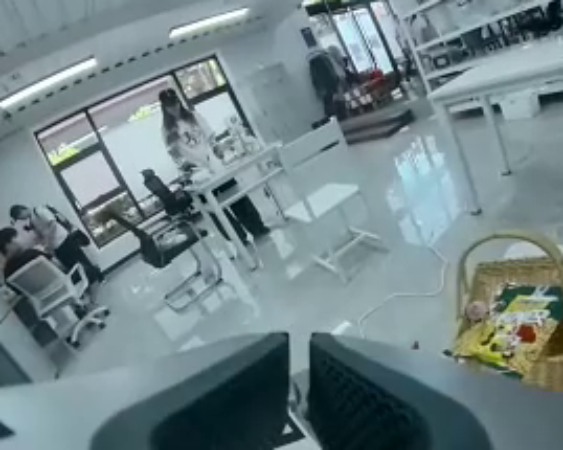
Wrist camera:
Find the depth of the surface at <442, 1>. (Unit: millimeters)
Estimated at 2575 millimeters.

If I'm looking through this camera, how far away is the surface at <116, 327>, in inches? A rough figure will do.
Looks like 108 inches.

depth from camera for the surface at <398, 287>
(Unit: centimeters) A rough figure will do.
Approximately 151 centimeters.

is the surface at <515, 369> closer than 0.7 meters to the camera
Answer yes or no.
yes

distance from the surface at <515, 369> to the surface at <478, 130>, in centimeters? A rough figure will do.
That's roughly 320 centimeters.

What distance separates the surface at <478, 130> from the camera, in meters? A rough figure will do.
It's roughly 2.75 meters from the lens.

